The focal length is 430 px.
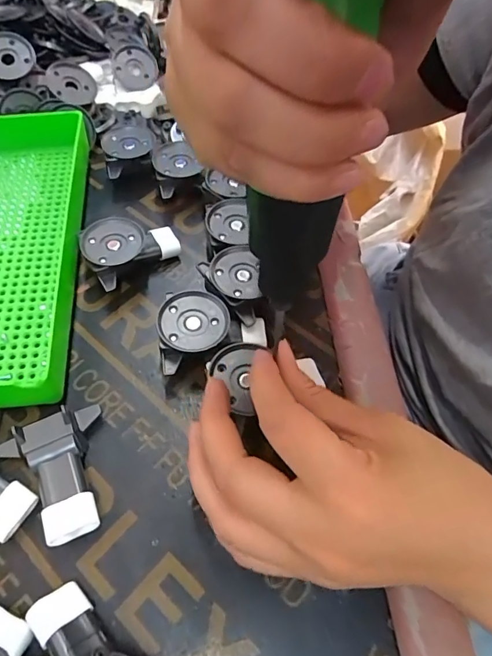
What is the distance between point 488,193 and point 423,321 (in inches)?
4.00

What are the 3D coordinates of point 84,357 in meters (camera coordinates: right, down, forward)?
(-0.104, 0.019, 0.267)

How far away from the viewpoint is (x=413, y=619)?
0.652ft

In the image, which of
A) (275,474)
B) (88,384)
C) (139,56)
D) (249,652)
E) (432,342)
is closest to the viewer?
(275,474)

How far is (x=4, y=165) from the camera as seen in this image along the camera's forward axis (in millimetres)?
344

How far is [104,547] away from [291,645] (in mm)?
98

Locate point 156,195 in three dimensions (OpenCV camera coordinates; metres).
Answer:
(-0.074, -0.109, 0.349)

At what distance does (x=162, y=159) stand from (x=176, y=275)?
10.0 centimetres

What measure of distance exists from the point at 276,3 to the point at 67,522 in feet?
0.706

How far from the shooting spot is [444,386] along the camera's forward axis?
0.315 meters

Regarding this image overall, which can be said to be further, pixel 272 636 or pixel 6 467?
pixel 6 467

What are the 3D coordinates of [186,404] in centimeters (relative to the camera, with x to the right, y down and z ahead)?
(-3.6, 4.6, 25.4)

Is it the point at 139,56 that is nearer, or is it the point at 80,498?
the point at 80,498

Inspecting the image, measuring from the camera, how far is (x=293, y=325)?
0.281 metres

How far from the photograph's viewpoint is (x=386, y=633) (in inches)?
7.96

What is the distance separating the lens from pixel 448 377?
1.020 ft

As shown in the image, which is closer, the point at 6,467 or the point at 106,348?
the point at 6,467

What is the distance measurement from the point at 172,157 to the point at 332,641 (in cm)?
32.4

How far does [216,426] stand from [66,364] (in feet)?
0.410

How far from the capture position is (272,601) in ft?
0.671

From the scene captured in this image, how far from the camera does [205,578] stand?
20.7 cm

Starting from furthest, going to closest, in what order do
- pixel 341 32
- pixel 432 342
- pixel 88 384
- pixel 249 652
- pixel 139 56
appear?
pixel 139 56 > pixel 432 342 > pixel 88 384 > pixel 249 652 > pixel 341 32

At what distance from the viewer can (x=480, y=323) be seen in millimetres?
280
